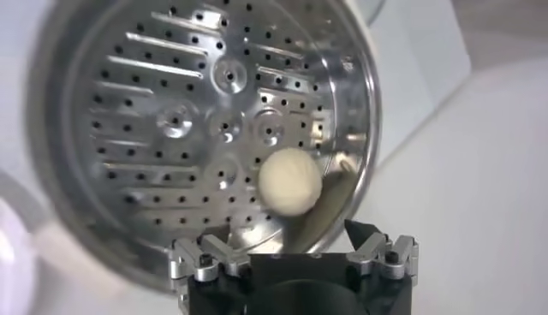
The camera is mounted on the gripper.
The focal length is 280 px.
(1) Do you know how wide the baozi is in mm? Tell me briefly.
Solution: roughly 69 millimetres
